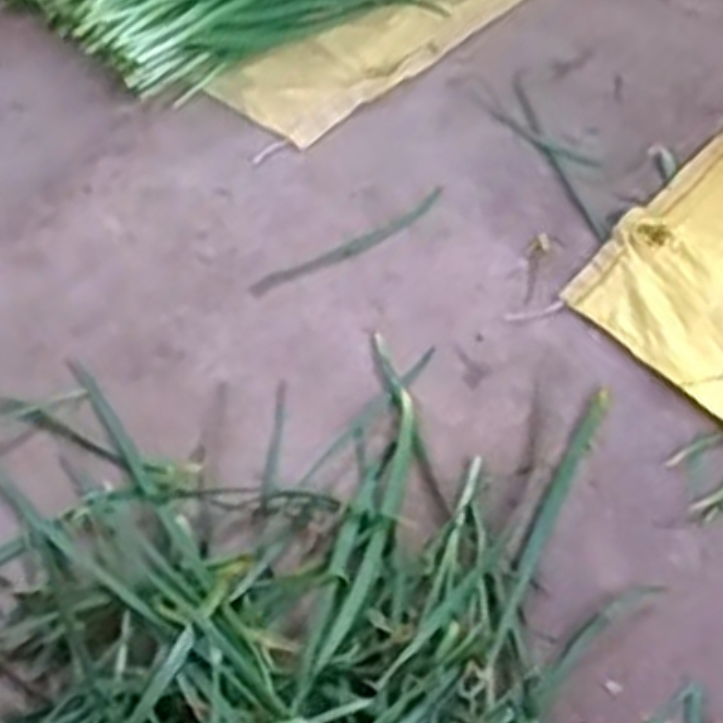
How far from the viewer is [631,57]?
103.1 centimetres

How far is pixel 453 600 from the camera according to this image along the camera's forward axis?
760 mm

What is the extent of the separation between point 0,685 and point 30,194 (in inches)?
15.09

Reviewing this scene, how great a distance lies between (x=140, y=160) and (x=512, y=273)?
0.30 metres

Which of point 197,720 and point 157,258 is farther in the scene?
point 157,258

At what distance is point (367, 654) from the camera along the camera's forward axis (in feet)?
2.40

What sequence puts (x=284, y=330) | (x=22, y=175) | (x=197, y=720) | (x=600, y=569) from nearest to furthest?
(x=197, y=720)
(x=600, y=569)
(x=284, y=330)
(x=22, y=175)

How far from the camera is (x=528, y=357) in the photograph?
2.874ft

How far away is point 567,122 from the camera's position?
99.5 centimetres

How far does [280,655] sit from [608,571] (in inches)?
8.27

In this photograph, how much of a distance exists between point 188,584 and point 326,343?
20.5 centimetres

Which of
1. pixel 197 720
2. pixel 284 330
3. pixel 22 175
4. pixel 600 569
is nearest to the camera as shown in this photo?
pixel 197 720

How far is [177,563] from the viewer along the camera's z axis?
76.1cm

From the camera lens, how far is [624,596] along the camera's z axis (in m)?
0.77

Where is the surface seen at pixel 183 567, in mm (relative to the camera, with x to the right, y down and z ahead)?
(-107, 123, 759)

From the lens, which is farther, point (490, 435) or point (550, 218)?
point (550, 218)

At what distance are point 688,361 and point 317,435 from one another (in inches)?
10.40

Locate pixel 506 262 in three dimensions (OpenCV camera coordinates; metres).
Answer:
(0.107, -0.073, 0.912)

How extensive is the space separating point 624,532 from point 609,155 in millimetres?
334

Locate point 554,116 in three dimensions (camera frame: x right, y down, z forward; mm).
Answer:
(157, -199, 999)

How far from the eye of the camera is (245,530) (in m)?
0.78

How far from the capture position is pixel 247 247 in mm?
918

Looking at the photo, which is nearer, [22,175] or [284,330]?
[284,330]
